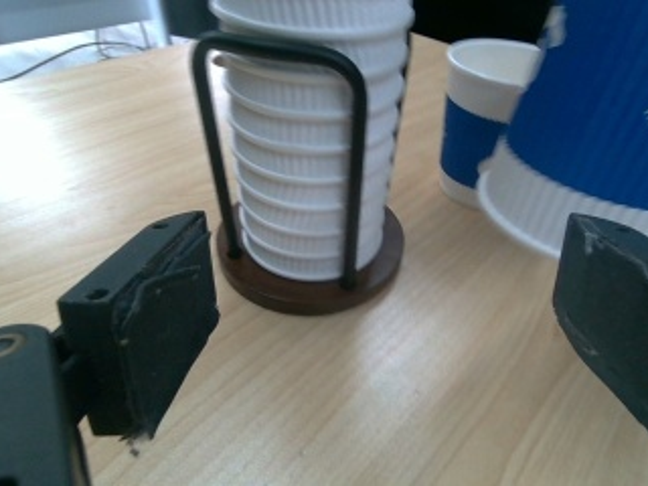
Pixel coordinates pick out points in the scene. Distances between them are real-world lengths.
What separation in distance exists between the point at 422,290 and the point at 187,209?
0.158 m

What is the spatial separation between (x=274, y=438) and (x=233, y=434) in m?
0.016

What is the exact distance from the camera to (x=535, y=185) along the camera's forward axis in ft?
0.434

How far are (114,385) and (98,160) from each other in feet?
0.976

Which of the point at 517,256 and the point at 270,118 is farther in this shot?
the point at 517,256

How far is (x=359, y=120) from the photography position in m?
0.164

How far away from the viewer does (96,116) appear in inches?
15.02

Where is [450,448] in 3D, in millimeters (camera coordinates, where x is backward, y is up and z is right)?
(-176, -84, 52)

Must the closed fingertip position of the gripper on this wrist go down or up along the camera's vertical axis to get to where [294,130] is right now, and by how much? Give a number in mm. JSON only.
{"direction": "up", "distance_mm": 40}

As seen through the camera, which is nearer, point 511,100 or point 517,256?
point 511,100

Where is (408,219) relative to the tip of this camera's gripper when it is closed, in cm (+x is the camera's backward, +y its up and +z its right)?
(-18.0, 1.1, 4.3)

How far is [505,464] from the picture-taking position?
171mm

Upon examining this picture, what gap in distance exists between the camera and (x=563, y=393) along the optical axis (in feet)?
0.636

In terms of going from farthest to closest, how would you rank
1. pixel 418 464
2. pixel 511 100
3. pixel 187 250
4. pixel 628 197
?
pixel 511 100, pixel 418 464, pixel 628 197, pixel 187 250

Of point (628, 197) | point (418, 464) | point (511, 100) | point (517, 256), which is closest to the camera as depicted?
point (628, 197)

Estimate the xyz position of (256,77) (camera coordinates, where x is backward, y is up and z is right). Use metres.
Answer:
(-0.167, 0.062, -0.025)

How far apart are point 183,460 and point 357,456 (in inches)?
2.64

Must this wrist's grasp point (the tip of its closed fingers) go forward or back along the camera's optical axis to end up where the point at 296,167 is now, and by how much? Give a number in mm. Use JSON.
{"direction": "forward", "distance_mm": 79}

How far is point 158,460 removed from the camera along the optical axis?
172 millimetres

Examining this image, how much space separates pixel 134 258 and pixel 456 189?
0.830 feet

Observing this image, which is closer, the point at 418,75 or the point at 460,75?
the point at 460,75

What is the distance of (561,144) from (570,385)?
5.09 inches

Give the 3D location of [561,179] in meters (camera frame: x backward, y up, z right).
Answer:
(-0.125, 0.019, 0.071)

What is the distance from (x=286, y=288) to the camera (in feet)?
0.733

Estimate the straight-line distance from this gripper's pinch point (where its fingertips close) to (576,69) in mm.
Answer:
72

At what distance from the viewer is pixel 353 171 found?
179mm

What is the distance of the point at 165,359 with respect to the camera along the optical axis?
82 millimetres
